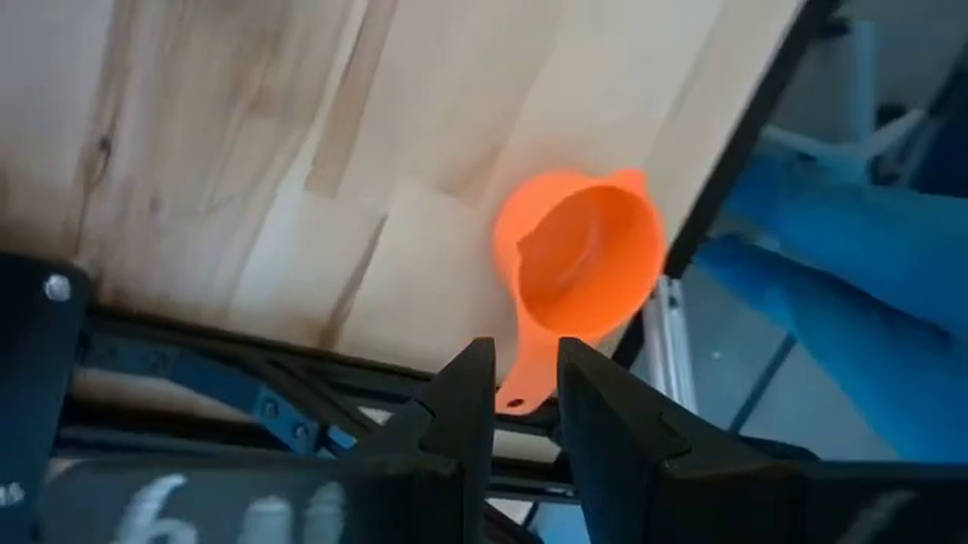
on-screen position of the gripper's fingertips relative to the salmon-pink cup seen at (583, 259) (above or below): below
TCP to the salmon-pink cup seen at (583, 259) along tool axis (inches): 7.7
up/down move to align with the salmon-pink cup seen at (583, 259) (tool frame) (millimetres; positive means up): -39
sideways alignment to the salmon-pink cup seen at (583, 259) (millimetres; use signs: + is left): -49
